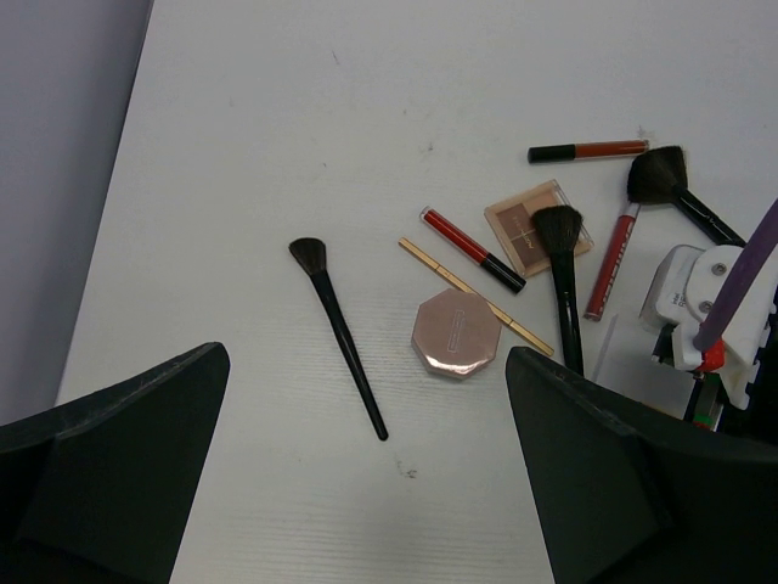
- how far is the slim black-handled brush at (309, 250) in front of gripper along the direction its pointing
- Approx. 19.7 cm
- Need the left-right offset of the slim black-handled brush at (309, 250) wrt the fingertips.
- Left by 5.7 cm
